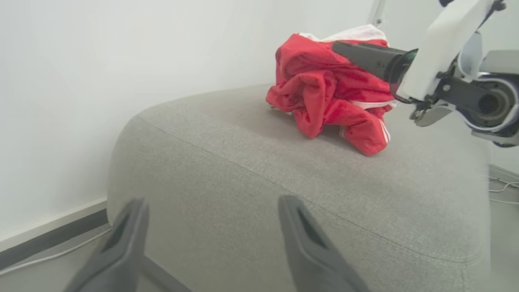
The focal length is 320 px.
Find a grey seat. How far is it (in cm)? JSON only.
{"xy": [214, 153], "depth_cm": 44.5}
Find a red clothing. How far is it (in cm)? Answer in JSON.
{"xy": [332, 93], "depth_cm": 44.5}
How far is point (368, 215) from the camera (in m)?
0.353
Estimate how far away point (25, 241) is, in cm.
62.9
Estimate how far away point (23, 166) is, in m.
0.572
